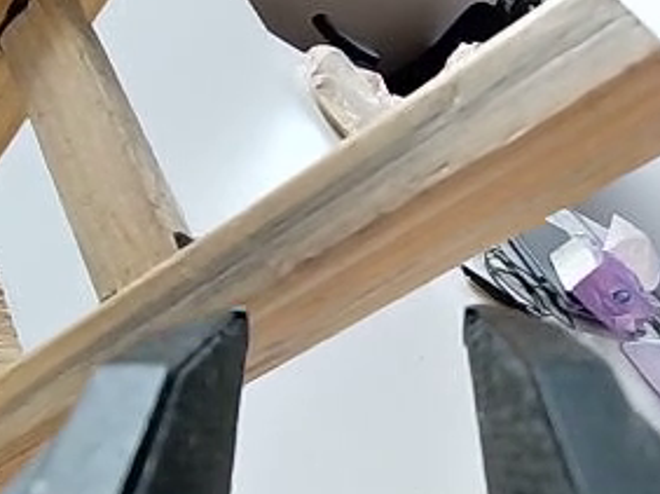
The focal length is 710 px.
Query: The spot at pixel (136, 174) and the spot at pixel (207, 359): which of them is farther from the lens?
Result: The spot at pixel (136, 174).
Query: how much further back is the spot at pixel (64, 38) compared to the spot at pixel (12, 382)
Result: Around 4.2 cm.
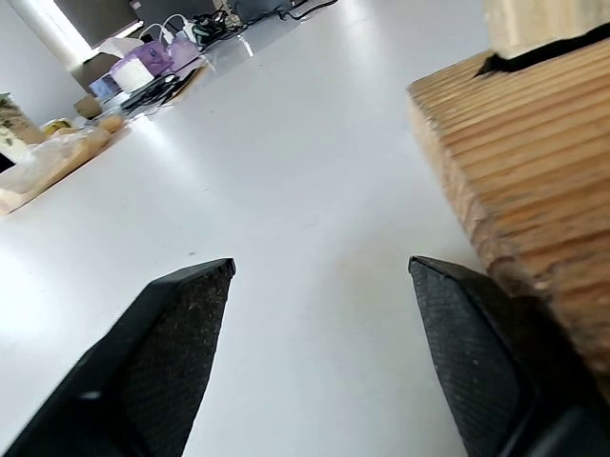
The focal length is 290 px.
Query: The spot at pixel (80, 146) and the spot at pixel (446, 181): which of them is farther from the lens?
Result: The spot at pixel (80, 146).
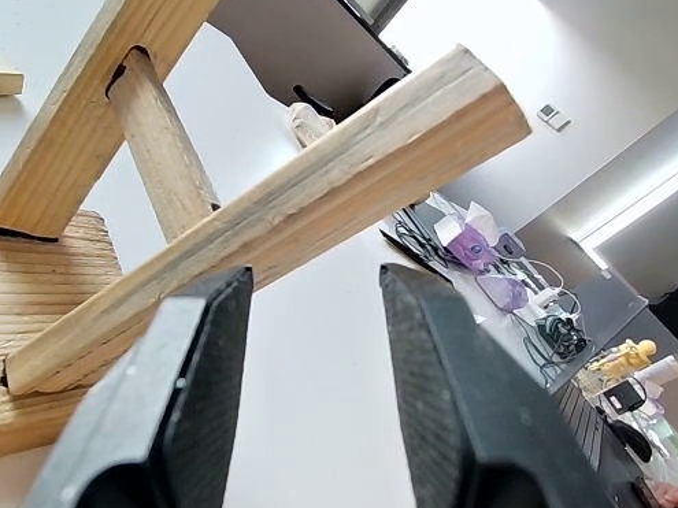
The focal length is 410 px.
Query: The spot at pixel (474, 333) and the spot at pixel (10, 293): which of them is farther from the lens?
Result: The spot at pixel (10, 293).
